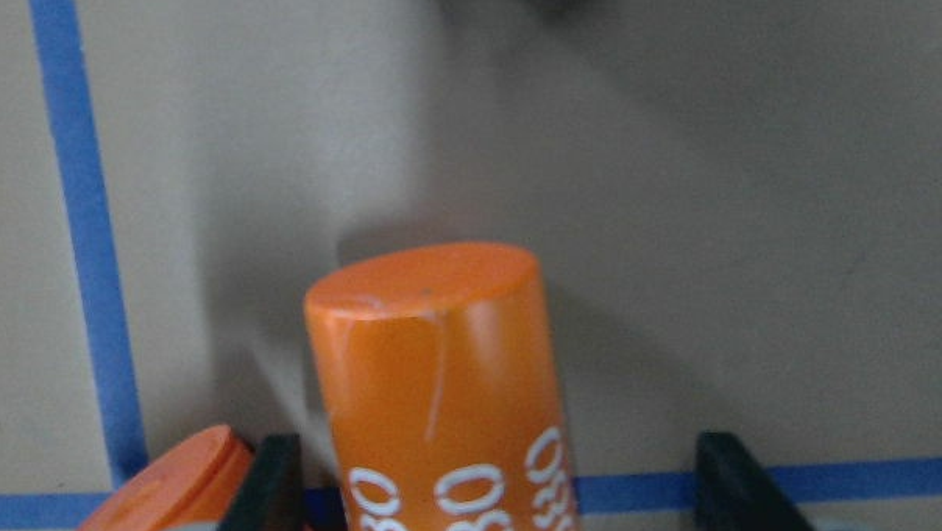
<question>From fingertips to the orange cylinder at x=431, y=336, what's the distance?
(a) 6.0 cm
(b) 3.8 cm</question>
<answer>a</answer>
